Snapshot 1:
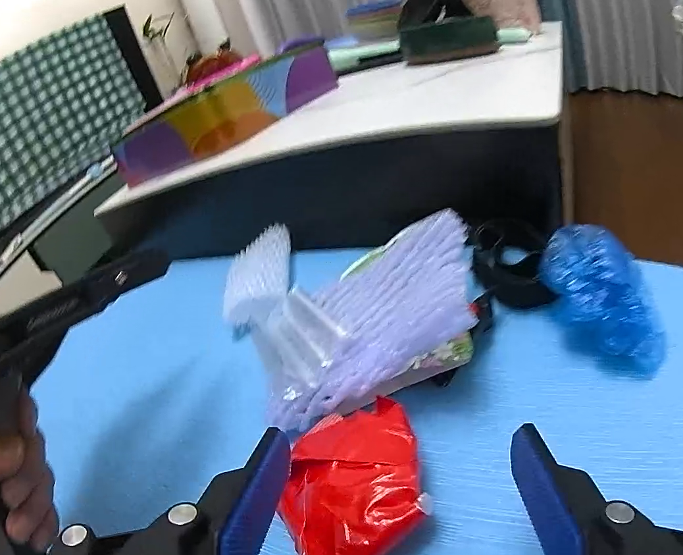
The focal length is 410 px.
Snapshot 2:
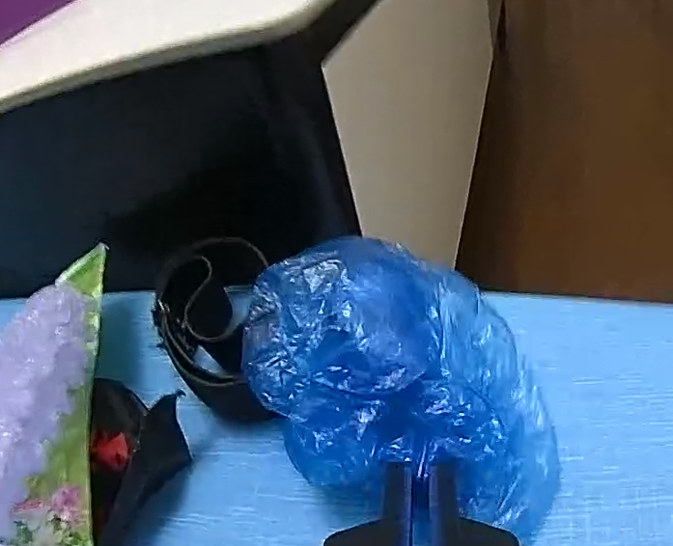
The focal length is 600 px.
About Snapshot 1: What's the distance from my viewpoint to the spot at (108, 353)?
about 37.7 cm
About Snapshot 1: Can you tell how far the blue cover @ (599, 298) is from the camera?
about 16.7 cm
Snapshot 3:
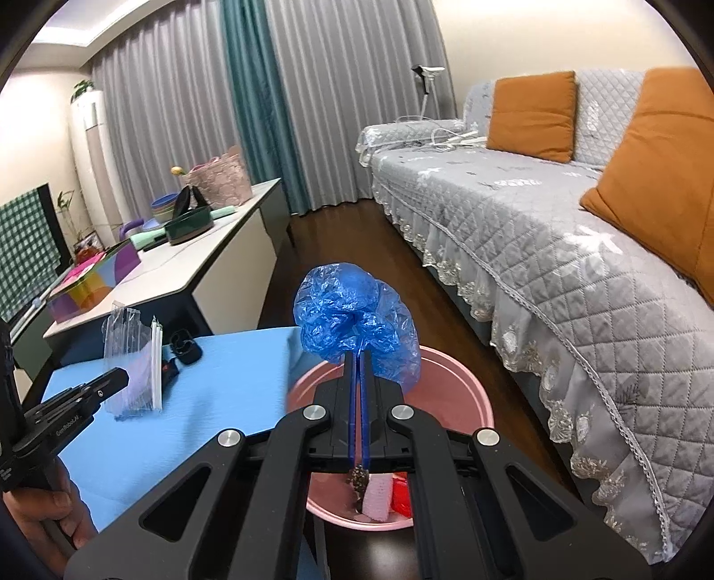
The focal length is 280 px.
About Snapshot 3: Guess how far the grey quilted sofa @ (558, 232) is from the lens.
about 28.8 cm
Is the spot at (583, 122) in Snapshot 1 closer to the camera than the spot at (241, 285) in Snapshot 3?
no
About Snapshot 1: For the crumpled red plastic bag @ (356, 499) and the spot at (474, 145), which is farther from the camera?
the spot at (474, 145)
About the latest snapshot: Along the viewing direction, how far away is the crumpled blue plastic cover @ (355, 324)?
about 13.4 cm
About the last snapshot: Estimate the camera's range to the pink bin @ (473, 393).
about 28.9 cm
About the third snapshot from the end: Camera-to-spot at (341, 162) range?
about 28.5 cm
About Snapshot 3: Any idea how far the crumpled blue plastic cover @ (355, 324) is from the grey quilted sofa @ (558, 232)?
about 32.6 cm
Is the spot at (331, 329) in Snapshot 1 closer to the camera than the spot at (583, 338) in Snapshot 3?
yes
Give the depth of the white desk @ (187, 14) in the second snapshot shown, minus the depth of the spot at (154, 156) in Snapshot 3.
-142.8 cm
